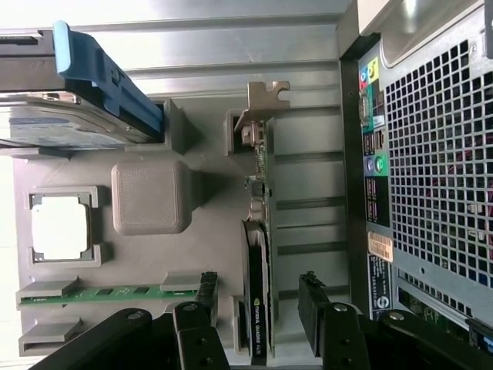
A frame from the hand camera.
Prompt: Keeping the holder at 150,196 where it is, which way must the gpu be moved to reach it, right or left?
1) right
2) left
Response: 2) left

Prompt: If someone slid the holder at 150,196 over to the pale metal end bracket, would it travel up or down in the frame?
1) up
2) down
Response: 1) up

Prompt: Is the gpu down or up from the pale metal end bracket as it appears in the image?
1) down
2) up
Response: 1) down

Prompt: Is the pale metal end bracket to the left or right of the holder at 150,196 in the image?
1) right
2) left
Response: 1) right

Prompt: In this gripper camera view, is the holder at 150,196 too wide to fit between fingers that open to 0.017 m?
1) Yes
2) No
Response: 1) Yes

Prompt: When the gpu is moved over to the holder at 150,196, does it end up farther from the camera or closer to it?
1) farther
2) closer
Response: 2) closer

